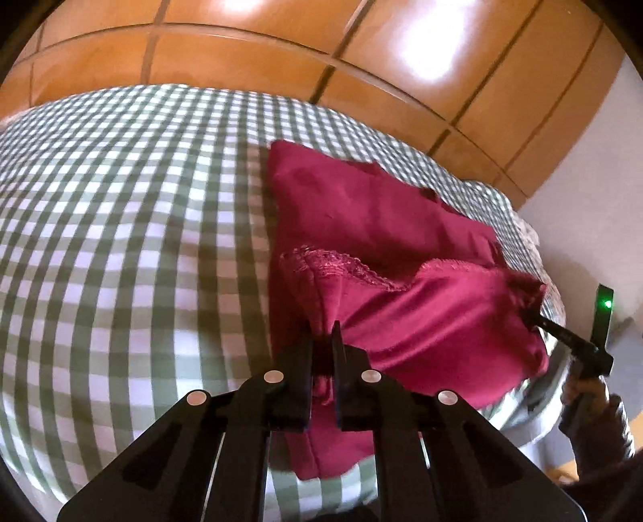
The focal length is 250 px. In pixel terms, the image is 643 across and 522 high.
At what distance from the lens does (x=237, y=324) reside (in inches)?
5.87

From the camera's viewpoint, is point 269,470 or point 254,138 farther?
point 254,138

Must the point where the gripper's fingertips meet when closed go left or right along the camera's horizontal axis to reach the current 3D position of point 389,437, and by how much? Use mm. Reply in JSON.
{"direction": "right", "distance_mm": 17}

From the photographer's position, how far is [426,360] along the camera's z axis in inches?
6.66

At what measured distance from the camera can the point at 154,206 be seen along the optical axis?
174 mm

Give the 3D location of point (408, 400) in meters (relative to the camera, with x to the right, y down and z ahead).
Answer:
(0.026, 0.040, 0.064)

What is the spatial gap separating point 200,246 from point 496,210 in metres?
0.895

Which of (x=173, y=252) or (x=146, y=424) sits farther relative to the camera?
(x=173, y=252)

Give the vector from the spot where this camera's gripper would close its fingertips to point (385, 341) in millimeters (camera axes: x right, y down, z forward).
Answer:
(43, 13, 25)

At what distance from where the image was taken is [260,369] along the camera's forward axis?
5.41 inches

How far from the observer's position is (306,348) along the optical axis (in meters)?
0.092

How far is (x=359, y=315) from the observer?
150 millimetres

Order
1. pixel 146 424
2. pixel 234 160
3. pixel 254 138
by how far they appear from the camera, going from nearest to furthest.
1. pixel 146 424
2. pixel 234 160
3. pixel 254 138

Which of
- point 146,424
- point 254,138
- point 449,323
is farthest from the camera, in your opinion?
point 254,138

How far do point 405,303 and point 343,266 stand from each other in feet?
0.184

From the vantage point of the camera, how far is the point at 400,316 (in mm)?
158

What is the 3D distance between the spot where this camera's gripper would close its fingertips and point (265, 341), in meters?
0.042

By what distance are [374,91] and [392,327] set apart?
555 mm

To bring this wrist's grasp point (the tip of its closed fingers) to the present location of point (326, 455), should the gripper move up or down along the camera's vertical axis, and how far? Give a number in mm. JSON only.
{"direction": "down", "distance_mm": 72}

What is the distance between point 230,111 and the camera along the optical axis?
32.2 cm

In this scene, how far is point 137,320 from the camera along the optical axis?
0.118m

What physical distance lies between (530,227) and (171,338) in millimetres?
1205

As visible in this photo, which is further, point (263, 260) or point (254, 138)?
point (254, 138)

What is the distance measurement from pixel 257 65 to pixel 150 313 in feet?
1.666

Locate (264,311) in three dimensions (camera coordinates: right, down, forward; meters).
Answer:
(-0.038, 0.029, 0.164)

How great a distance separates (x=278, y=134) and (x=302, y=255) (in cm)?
28.0

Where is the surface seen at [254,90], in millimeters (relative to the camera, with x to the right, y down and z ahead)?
(-142, -381, 416)
